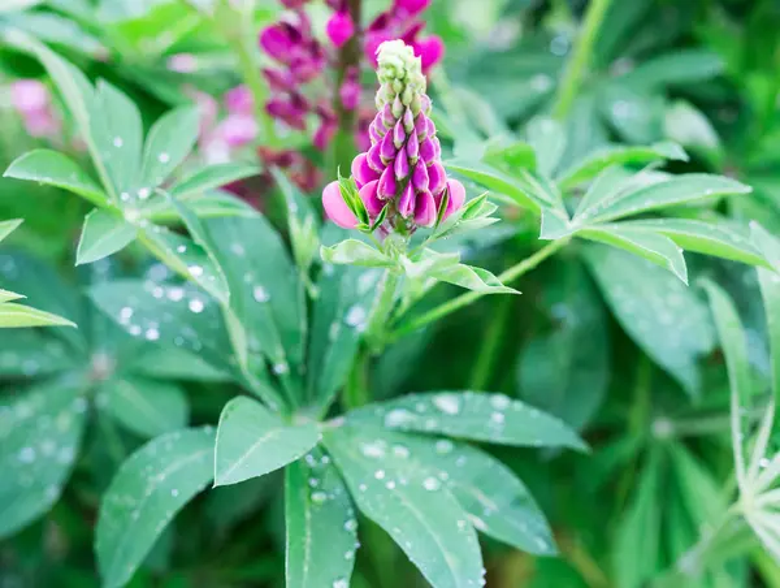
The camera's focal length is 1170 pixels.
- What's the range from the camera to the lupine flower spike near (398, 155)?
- 340 mm
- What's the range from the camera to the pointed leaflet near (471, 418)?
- 423 mm
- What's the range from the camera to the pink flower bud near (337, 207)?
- 353 mm
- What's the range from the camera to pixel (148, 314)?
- 429 mm
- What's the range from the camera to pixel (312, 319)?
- 454 mm
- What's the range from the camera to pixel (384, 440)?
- 413 mm
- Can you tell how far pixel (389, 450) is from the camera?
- 409 mm
